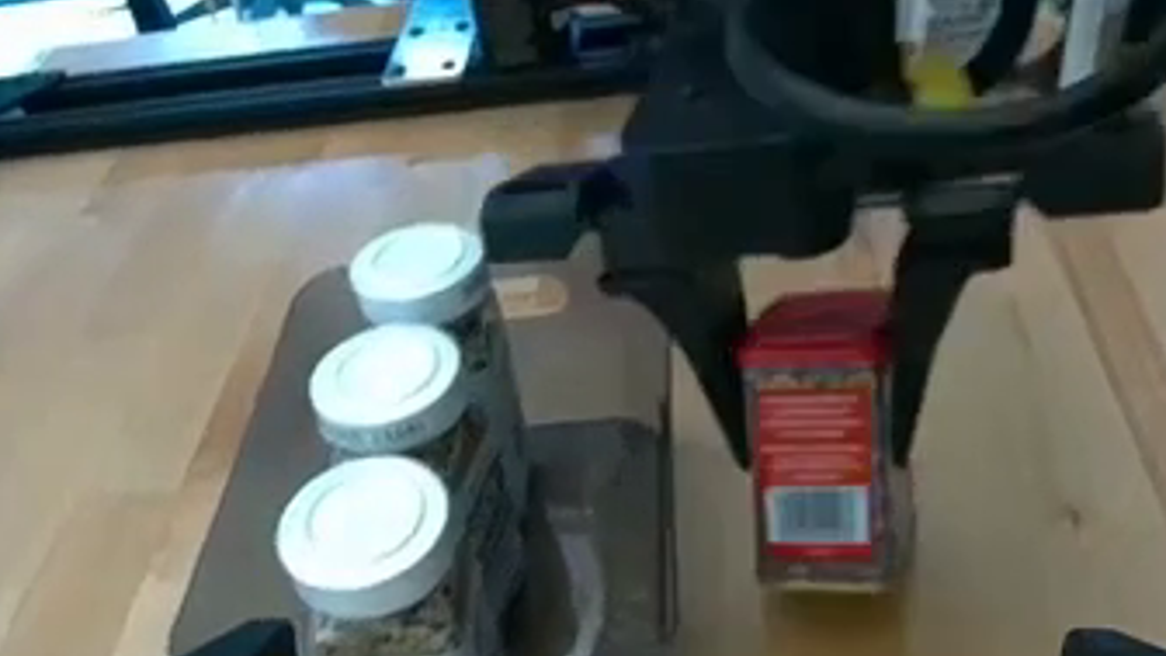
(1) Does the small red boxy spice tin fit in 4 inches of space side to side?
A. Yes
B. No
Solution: A
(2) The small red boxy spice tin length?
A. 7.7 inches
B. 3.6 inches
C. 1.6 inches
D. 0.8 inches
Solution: B
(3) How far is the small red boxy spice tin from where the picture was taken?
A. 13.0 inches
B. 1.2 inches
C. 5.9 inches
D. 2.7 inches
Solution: A
